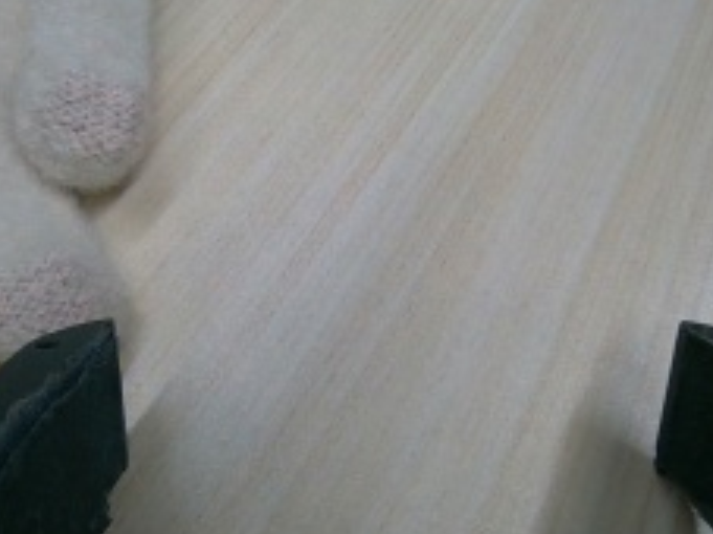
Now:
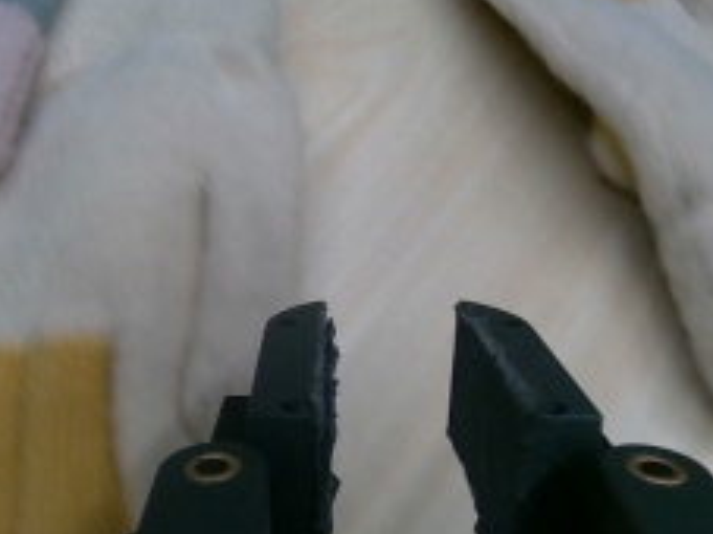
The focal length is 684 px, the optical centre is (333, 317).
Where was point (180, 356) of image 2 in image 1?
[10, 76]
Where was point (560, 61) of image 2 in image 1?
out of view
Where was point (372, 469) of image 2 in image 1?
[268, 193]
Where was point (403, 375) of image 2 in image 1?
[298, 94]
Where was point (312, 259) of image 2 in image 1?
out of view
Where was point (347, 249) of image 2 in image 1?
out of view
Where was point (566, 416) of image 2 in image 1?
on the gripper
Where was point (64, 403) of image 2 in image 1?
out of view
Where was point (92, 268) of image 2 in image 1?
out of view
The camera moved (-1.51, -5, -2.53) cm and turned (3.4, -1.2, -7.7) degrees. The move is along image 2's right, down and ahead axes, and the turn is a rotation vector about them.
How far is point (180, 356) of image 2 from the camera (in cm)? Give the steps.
Same point in image 1: (10, 76)
Lens distortion: small
Without the rotation = (10, 76) rotated by (-3.4, 1.2, 7.7) degrees = (65, 84)
Shift in y = 84 - 356 = -272 px
Pixels from centre = 84 - 317 = -233 px
Depth = (focal length · move down - pixels from centre · move ahead) / shift = (684 · (-5) - (-233) · (-2.53)) / (-272) = (-3420 - 589.49) / (-272) = -4009.49 / (-272) = 14.7 cm
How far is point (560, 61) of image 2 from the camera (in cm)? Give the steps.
Same point in image 1: out of view, so can't triangulate
Estimated depth ≈ 18.0 cm
